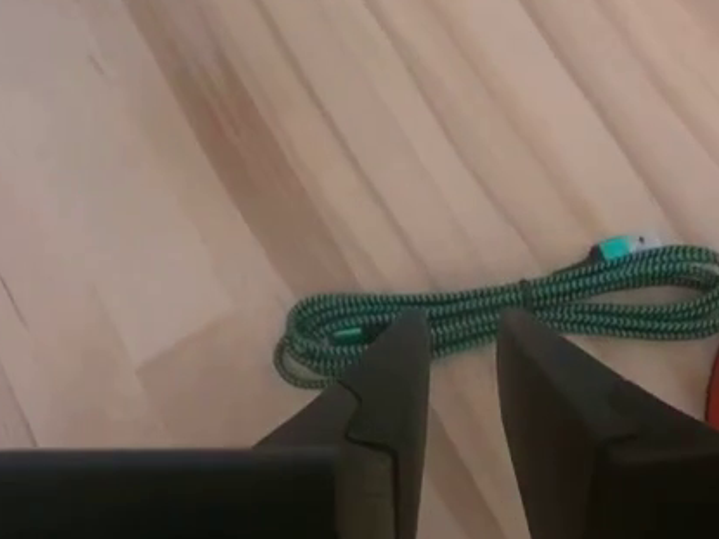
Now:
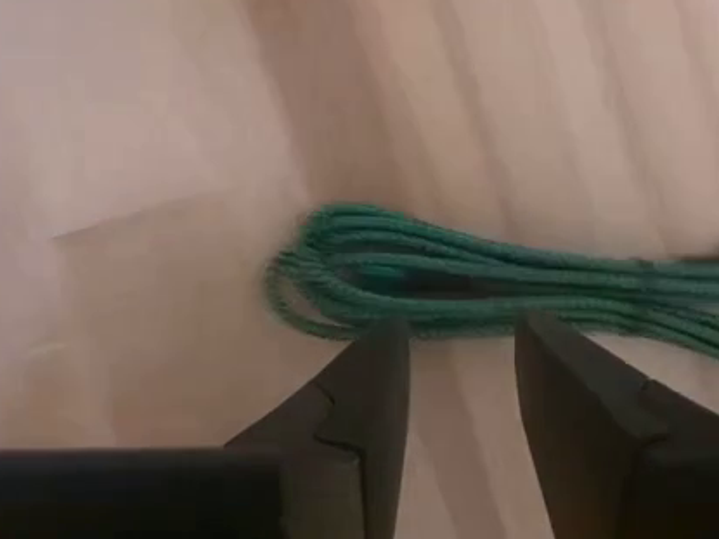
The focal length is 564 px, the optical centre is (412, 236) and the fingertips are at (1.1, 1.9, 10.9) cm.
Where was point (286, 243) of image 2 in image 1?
[284, 331]
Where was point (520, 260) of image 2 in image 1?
[441, 302]
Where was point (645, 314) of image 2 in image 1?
[536, 316]
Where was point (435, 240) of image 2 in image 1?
[381, 303]
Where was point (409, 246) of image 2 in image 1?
[364, 312]
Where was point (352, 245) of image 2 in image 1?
[326, 320]
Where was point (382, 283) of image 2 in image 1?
[351, 341]
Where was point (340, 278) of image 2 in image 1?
[322, 344]
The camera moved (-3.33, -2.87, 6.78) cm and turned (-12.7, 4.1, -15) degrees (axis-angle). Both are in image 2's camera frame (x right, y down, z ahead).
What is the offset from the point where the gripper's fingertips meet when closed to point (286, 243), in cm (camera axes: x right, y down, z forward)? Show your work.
Match in image 1: (284, 331)
Lens distortion: small
Without the rotation = (284, 331) rotated by (12.7, -4.1, 15) degrees = (238, 165)
Parallax in y = 165 − 243 = -78 px
Pixels from centre = 165 − 236 = -71 px
Depth = (focal length × move down − pixels from centre × move ahead) / parallax = (564 × (-2.87) − (-71) × 6.78) / (-78) = (-1618.68 − (-481.38)) / (-78) = -1137.3 / (-78) = 14.6 cm
Right of the camera = (x − centre x) × depth / focal length = (286 − 412) × 14.6 / 564 = -3.3 cm
Down from the camera = (y − centre y) × depth / focal length = (243 − 236) × 14.6 / 564 = 0.2 cm
Offset = (right, down, depth) − fingertips = (-3.3, 0.2, 14.6) − (1.1, 1.9, 10.9) = (-4.4, -1.7, 3.7) cm
If I closed now, would that point be between the fingertips? no
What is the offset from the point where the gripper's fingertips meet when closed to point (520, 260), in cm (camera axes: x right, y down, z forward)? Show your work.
Match in image 1: (441, 302)
Lens distortion: small
Without the rotation = (441, 302) rotated by (12.7, -4.1, 15) degrees = (399, 178)
Parallax in x = 399 − 520 = -121 px
Pixels from centre = 399 − 412 = -13 px
Depth = (focal length × move right − pixels from centre × move ahead) / parallax = (564 × (-3.33) − (-13) × 6.78) / (-121) = (-1878.12 − (-88.14)) / (-121) = -1789.98 / (-121) = 14.8 cm
Right of the camera = (x − centre x) × depth / focal length = (520 − 412) × 14.8 / 564 = 2.8 cm
Down from the camera = (y − centre y) × depth / focal length = (260 − 236) × 14.8 / 564 = 0.6 cm
Offset = (right, down, depth) − fingertips = (2.8, 0.6, 14.8) − (1.1, 1.9, 10.9) = (1.7, -1.3, 3.9) cm
If I closed now, would that point be between the fingertips? no
